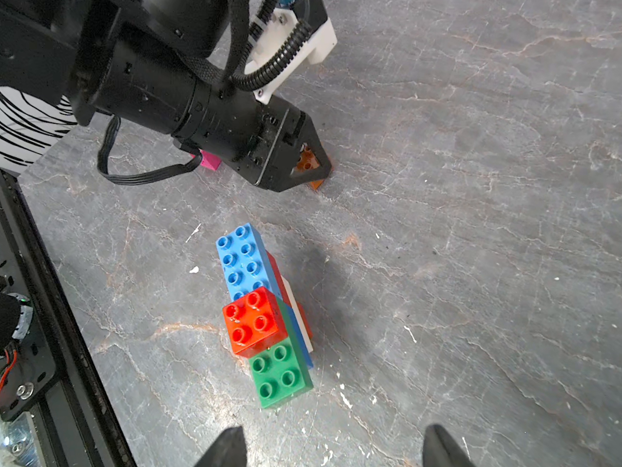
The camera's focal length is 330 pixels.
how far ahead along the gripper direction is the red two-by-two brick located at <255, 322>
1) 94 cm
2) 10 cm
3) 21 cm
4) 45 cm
2

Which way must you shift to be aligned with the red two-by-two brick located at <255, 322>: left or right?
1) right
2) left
2

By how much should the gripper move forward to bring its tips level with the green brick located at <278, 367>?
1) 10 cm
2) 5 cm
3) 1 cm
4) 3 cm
1

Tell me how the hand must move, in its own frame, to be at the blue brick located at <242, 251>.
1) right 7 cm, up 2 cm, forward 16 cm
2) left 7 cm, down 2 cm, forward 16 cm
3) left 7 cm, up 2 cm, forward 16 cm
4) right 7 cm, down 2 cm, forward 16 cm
2

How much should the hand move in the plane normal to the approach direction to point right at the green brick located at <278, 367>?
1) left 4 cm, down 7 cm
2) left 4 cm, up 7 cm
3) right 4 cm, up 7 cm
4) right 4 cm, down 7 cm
1

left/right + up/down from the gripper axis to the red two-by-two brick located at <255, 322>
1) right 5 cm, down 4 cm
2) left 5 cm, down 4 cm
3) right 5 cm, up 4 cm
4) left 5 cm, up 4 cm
2

